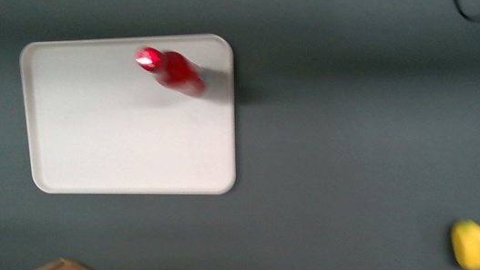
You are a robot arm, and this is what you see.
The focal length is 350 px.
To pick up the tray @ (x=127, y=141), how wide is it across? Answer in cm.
26.9 cm
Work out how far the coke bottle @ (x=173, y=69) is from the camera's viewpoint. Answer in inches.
18.2 in
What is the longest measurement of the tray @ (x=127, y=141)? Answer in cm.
38.1 cm
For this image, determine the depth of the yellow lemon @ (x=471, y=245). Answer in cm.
55.3 cm
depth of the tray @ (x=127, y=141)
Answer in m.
0.621 m
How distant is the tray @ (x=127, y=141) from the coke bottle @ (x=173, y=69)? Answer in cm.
21.6 cm
